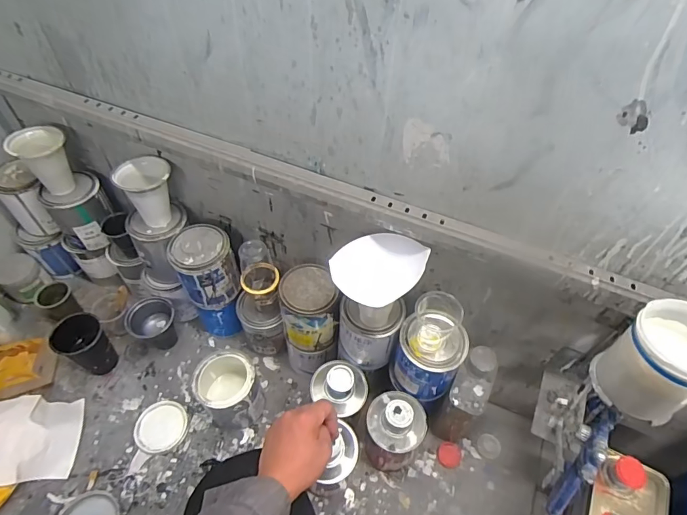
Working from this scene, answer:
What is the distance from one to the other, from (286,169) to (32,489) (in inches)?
29.32

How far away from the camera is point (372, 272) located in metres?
0.578

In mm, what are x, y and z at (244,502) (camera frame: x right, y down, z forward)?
(-106, 263, 449)

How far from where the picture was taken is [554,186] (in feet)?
1.535

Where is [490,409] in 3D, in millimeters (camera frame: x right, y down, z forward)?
(305, 316, 853)

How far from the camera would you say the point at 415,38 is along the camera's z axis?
1.380 ft

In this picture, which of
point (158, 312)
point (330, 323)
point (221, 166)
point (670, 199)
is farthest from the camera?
point (158, 312)

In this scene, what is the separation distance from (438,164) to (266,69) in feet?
0.808

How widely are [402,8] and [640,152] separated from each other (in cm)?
27.1

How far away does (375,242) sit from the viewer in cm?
60.5

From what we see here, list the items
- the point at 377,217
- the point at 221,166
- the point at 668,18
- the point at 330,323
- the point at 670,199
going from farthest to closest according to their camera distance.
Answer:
the point at 330,323
the point at 221,166
the point at 377,217
the point at 670,199
the point at 668,18

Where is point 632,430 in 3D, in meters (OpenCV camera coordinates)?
(0.539, 0.323, 0.760)

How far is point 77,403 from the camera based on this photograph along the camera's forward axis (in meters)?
0.850

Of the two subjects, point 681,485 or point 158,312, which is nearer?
point 681,485

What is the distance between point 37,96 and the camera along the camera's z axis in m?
0.704

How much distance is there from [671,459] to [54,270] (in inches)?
52.43

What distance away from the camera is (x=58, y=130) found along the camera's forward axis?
0.807 metres

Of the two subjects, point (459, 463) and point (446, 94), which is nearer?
point (446, 94)

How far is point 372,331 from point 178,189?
0.447 meters

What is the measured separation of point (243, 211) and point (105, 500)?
568 mm

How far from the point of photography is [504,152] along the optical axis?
0.467 m

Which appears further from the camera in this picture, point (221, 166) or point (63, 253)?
point (63, 253)

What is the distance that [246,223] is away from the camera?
0.788 metres
